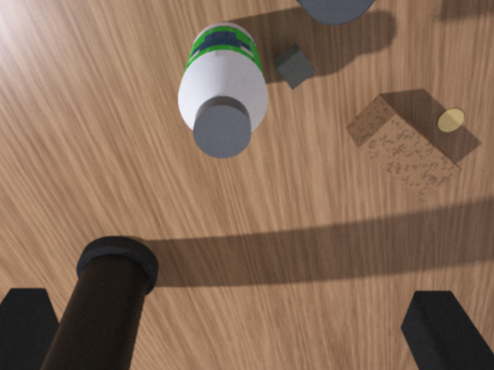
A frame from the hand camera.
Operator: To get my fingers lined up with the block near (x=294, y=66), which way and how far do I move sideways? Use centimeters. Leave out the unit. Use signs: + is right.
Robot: +5.0
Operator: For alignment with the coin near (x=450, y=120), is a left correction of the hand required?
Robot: no
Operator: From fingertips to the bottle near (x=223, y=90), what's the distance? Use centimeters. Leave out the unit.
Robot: 12.9
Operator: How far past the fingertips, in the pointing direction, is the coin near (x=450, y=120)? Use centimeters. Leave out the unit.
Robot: 24.9
